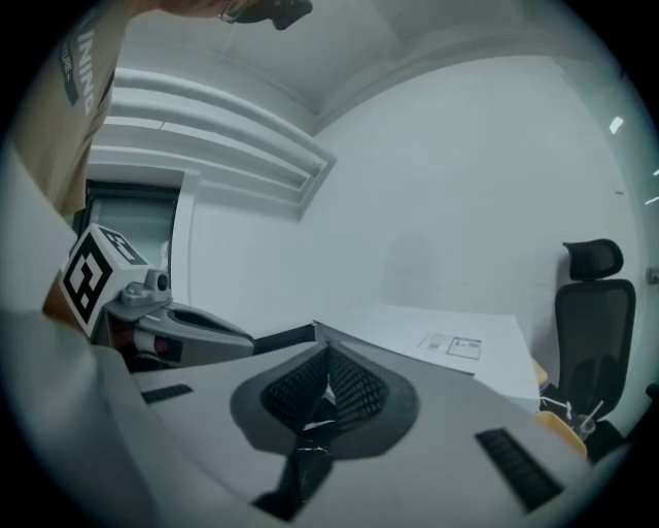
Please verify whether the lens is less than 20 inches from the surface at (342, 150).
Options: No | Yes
No
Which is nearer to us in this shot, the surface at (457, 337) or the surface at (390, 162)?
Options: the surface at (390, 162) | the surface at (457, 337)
the surface at (457, 337)
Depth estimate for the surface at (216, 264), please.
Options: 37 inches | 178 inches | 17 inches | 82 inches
37 inches
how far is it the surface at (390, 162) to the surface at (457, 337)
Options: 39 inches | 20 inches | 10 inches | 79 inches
39 inches
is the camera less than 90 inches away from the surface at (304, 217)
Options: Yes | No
Yes
